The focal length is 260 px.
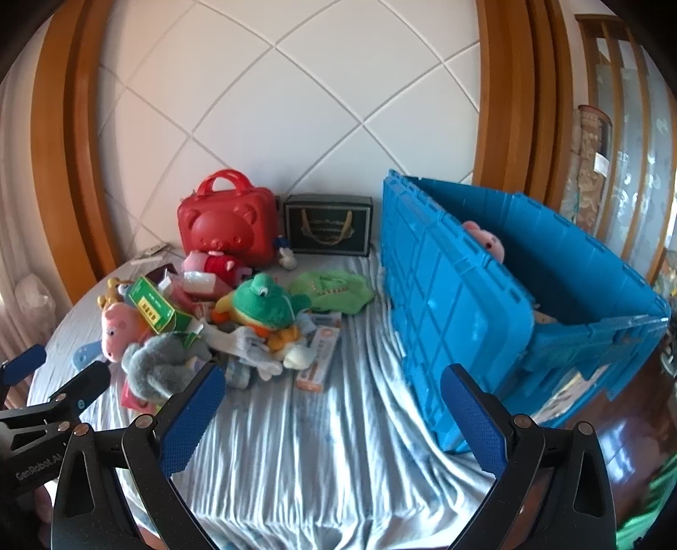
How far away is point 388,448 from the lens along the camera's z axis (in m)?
0.32

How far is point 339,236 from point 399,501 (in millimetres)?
711

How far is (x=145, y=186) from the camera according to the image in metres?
0.76

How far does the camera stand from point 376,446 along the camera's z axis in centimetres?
32.8

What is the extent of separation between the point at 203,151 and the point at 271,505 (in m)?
0.98

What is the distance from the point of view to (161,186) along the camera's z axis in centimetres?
77.4

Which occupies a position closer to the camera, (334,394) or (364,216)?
(334,394)

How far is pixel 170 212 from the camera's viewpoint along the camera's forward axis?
0.84 m

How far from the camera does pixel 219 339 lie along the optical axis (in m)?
0.41

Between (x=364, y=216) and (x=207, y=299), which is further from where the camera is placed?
(x=364, y=216)

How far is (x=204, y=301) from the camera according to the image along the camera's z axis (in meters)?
0.52

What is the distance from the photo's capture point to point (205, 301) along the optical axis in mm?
522

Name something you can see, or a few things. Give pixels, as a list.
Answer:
- pink plush [485,243]

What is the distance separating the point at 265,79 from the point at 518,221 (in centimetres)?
88.2

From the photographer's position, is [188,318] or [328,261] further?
[328,261]

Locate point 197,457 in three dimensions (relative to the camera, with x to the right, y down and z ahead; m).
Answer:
(-0.207, 0.257, 0.297)

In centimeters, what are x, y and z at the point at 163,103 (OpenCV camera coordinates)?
(-60.4, -65.4, 59.9)

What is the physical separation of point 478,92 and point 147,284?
1.20 meters
